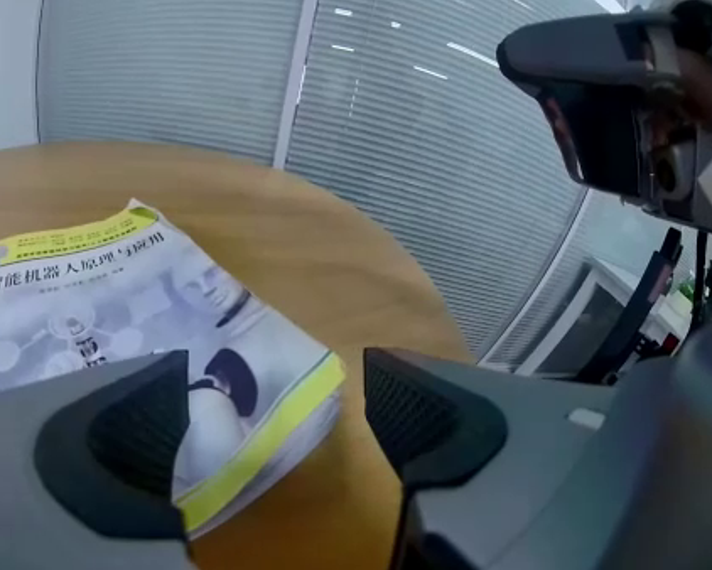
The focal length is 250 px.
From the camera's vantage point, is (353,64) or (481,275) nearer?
(353,64)

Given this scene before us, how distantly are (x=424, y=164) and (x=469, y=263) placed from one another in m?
0.41

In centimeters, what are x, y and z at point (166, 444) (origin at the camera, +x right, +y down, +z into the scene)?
(-6.3, 6.2, 7.1)

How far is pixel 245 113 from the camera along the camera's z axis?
0.56 meters

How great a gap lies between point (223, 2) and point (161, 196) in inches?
24.75

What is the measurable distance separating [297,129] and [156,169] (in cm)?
40.5

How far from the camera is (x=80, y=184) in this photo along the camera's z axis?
229 mm

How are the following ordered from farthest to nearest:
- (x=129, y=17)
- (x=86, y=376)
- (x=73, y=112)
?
(x=73, y=112)
(x=129, y=17)
(x=86, y=376)

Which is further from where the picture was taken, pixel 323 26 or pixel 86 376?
pixel 323 26

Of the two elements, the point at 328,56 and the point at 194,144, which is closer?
the point at 328,56

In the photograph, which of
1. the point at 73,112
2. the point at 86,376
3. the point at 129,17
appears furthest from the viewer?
the point at 73,112

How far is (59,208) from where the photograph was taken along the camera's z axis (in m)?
0.18

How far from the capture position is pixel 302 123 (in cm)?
60.2

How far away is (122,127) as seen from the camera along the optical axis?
49.5 cm

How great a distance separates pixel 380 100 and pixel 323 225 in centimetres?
46.8

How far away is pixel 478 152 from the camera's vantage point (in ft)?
2.32

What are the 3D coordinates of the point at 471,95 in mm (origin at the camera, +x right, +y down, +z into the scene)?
(364, -512, 607)

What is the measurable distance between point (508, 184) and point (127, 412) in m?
0.99

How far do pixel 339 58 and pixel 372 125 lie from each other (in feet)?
0.67

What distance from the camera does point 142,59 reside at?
15.33 inches

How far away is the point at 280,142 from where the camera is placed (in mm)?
614

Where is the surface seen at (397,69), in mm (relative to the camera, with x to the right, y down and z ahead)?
(146, -558, 548)

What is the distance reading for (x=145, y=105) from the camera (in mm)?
478
